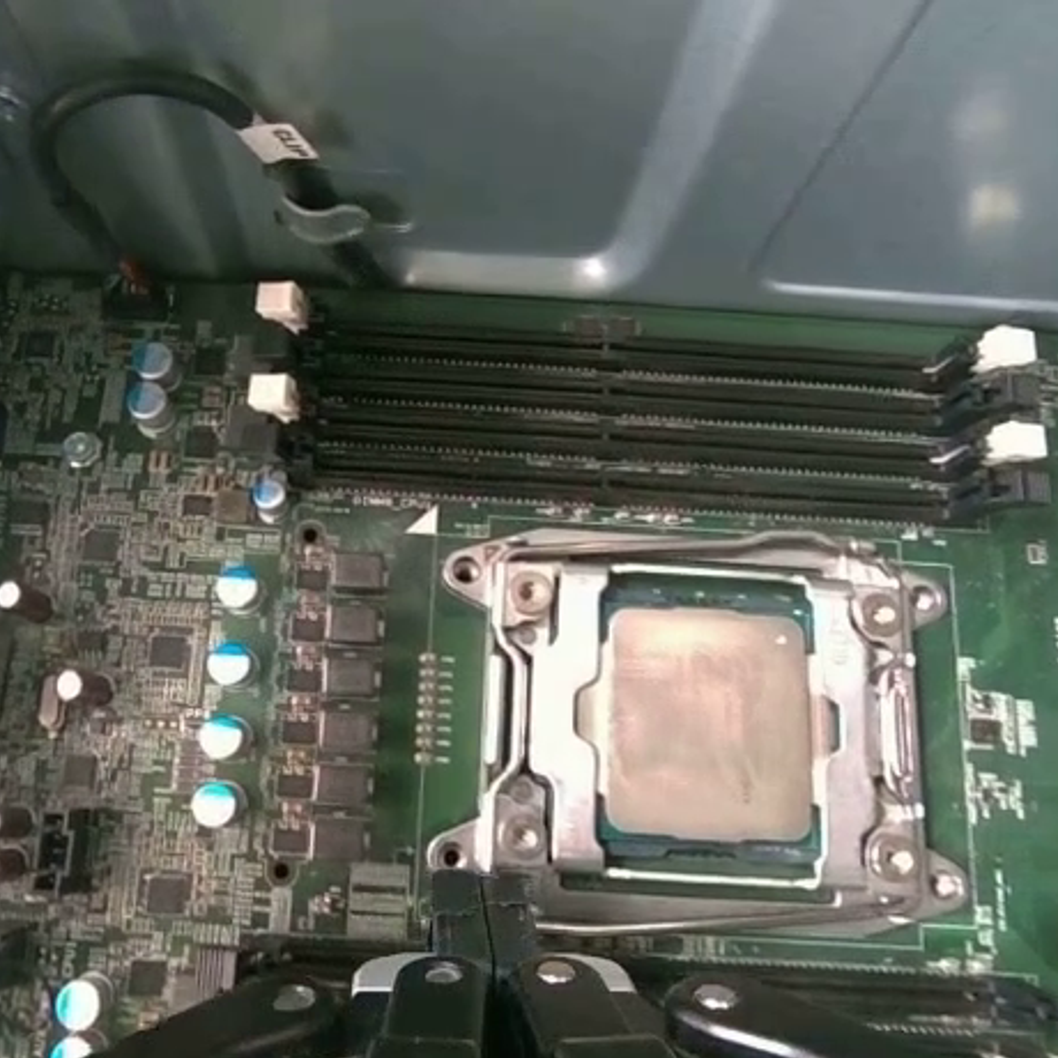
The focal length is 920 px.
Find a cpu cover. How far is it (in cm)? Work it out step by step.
Pixel: (702, 560)
Edges: (481, 731), (918, 731)
Span in pixels = 918 - 481 = 437 px
True span ~ 8.4 cm
Distance from the camera = focal length * true span / span in pixels = 920 * 8.4 / 437 = 17.7 cm
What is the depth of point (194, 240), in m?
0.190
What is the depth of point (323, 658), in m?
0.180
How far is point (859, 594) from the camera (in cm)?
18.1
